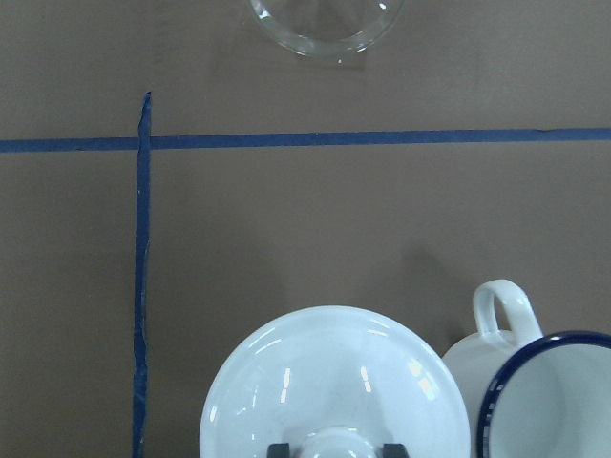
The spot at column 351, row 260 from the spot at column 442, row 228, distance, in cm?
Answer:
7.0
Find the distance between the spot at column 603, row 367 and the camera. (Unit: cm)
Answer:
23.1
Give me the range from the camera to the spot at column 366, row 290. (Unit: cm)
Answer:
31.5
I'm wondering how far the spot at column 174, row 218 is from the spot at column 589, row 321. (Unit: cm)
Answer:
30.6
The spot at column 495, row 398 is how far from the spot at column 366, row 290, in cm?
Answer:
12.0
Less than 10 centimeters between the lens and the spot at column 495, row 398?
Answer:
No.
